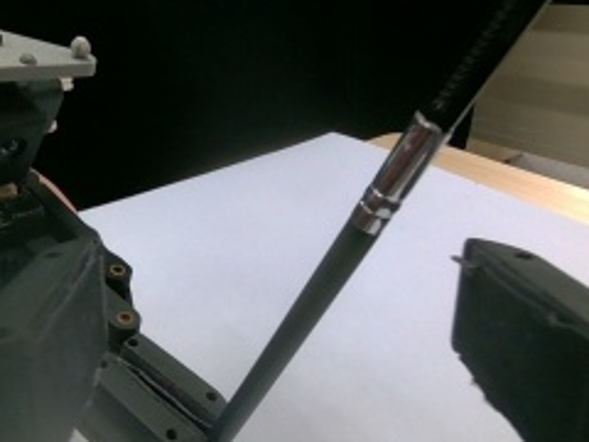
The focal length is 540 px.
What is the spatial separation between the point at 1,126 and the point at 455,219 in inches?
14.06

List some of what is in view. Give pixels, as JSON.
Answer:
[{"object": "thin black brush", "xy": [349, 232]}]

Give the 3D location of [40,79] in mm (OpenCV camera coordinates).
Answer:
(-78, -43, 156)

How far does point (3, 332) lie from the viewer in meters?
0.065

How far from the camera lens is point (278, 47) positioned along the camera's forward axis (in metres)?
1.033

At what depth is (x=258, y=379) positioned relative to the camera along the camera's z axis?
0.119 metres

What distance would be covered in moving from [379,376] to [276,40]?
855 mm

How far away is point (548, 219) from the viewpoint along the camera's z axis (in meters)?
0.426

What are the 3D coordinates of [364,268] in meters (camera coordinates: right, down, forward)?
(0.047, 0.033, 0.378)

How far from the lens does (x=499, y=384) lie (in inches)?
3.42

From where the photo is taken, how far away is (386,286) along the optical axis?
1.172 feet

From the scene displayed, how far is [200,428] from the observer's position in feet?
0.447

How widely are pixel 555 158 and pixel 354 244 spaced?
1668mm

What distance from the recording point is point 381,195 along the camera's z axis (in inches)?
3.57

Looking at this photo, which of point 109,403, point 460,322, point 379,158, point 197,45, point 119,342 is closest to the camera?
point 460,322

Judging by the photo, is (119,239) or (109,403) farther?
(119,239)

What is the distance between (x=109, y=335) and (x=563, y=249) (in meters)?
0.336

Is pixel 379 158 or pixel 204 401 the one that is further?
pixel 379 158
